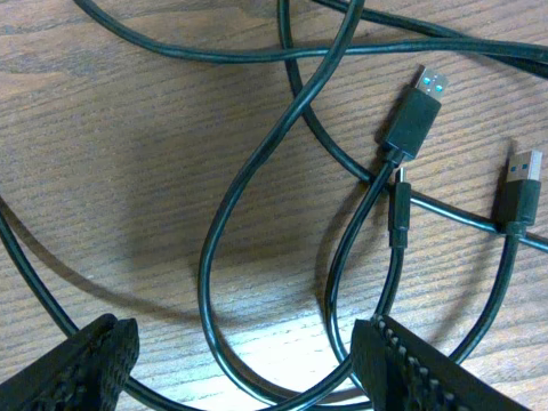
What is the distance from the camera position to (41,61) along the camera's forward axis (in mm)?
151

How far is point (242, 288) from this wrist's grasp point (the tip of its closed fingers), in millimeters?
59

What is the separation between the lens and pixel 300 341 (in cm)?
15.4

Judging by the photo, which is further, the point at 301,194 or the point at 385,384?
the point at 301,194

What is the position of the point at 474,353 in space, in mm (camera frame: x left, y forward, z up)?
(-83, 160, -62)

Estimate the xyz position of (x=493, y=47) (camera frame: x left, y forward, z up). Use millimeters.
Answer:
(-91, 161, 66)

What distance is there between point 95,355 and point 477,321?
5.78 inches

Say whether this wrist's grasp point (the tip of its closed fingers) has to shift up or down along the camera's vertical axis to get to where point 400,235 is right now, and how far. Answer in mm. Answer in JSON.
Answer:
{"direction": "up", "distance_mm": 22}

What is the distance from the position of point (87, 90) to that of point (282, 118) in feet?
0.275

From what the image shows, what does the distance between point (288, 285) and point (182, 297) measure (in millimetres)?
44

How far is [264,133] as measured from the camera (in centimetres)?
15.8

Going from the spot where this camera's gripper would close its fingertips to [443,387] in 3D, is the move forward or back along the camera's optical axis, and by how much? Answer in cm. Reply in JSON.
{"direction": "back", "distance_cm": 3.2}

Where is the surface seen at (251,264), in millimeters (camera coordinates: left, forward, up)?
(10, 154, -24)

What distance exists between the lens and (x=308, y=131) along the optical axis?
159 mm

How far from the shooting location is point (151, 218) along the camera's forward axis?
15.1cm

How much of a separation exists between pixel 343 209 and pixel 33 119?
137 millimetres

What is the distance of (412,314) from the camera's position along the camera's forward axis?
6.25 inches

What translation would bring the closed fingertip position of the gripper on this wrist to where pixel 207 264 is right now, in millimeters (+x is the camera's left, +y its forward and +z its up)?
(19, 52, 10)

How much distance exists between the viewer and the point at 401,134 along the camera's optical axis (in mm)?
155

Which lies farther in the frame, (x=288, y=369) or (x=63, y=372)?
(x=288, y=369)

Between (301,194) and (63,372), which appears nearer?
(63,372)

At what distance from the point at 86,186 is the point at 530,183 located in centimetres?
18.0

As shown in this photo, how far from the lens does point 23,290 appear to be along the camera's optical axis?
0.145 meters

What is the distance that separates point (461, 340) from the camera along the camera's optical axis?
0.160m

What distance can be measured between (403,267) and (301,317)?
4.8 cm
